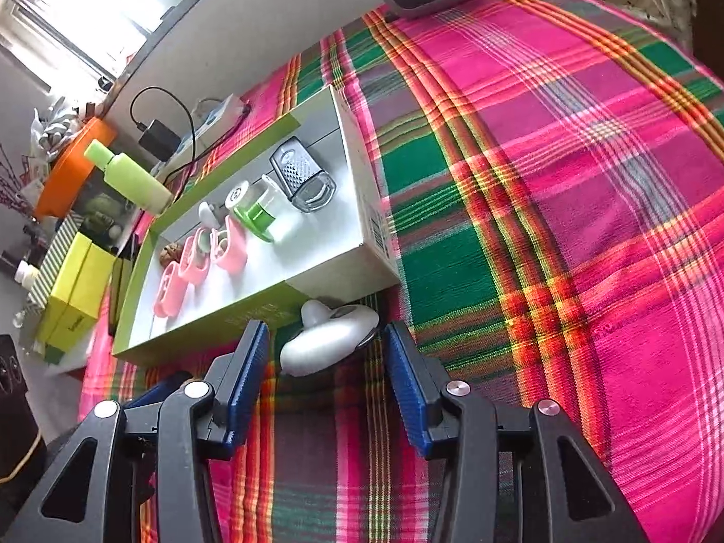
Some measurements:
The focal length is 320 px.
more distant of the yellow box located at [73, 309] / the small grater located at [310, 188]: yellow box
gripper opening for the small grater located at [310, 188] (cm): 2.6
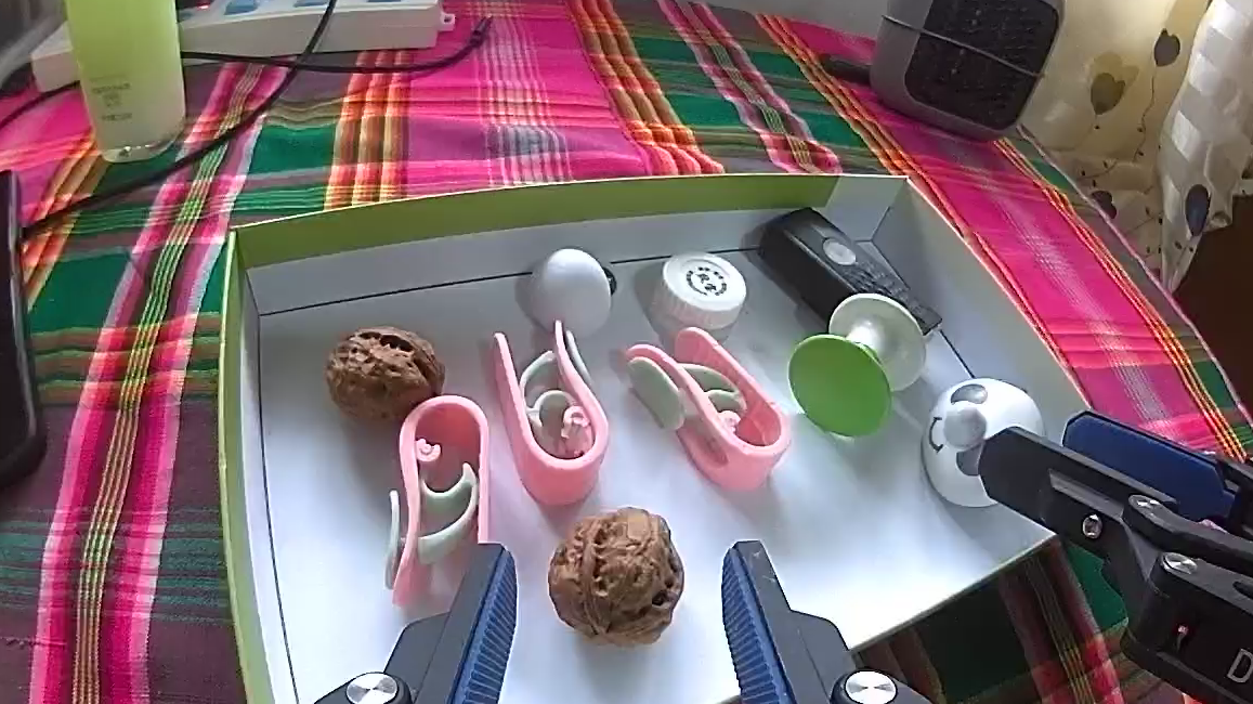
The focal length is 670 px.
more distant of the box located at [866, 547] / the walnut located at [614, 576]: box
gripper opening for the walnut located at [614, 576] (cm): 2.8
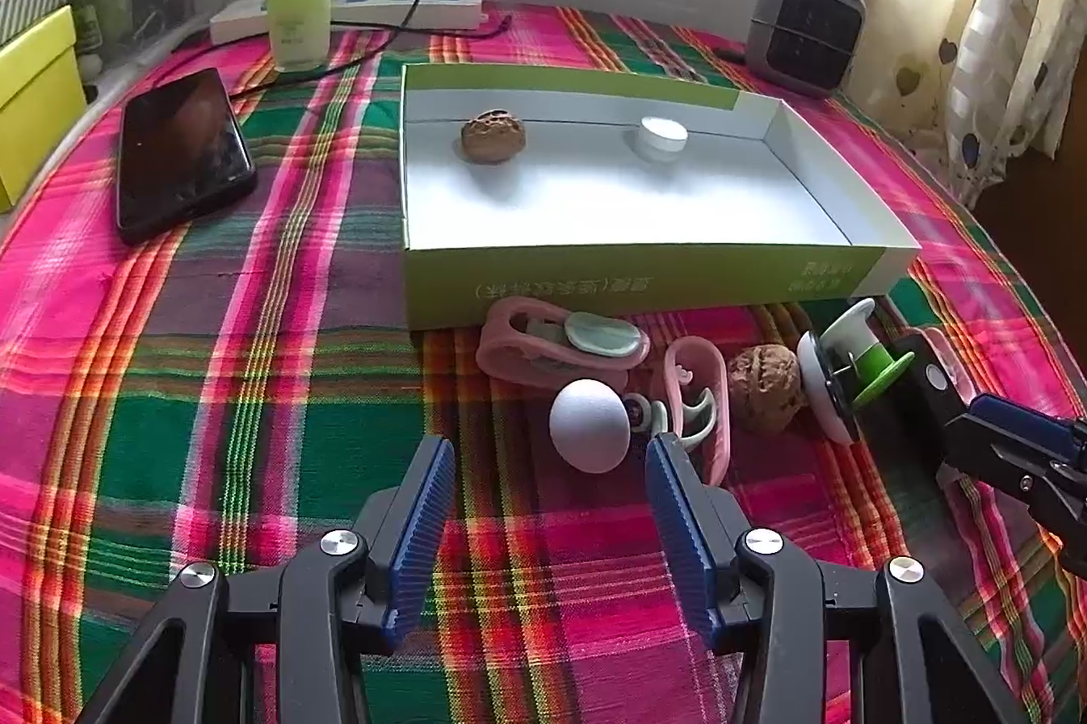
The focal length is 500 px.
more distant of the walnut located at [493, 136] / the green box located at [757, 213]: green box
